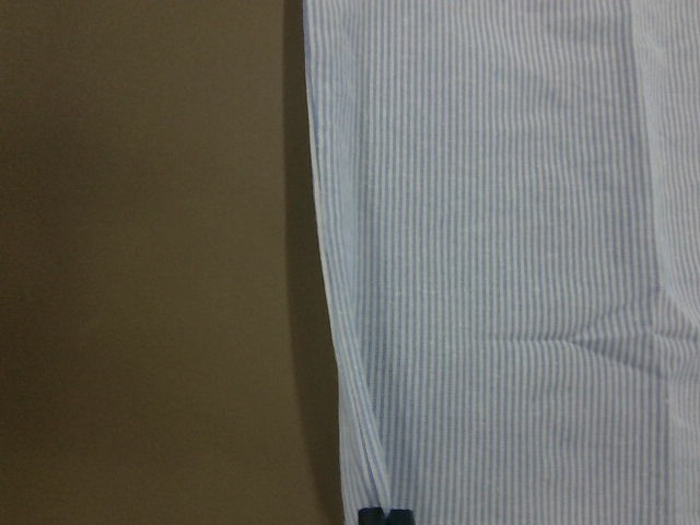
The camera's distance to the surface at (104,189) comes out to 174 millimetres.
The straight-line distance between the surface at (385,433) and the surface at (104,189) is 127 millimetres.
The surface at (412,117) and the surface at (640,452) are 144 millimetres apart.
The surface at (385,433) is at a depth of 171 millimetres.
